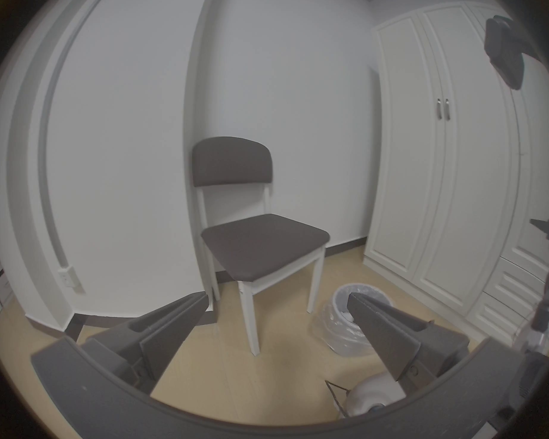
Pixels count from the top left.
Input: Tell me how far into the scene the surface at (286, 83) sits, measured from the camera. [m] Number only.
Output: 0.668
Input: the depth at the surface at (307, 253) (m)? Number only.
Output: 0.458
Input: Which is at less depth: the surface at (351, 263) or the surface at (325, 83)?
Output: surface at (325, 83)
